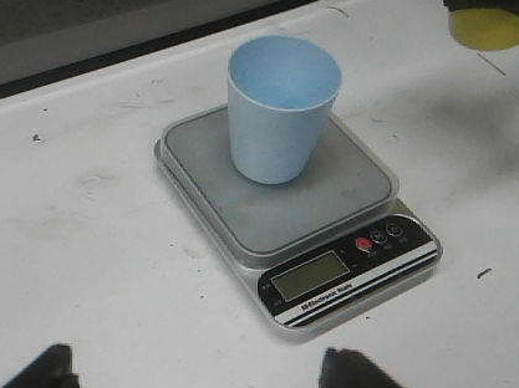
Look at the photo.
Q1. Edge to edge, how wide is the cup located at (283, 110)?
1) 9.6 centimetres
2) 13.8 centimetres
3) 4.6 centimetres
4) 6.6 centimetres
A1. 4

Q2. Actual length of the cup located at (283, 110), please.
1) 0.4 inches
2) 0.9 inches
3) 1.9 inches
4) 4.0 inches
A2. 4

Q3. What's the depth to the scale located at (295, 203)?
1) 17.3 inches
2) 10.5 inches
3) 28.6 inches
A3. 1

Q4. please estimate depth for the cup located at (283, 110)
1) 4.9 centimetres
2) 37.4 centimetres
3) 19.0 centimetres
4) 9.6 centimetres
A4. 2

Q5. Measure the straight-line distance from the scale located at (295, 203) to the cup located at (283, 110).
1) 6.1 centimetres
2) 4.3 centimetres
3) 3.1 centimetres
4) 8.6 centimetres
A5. 4

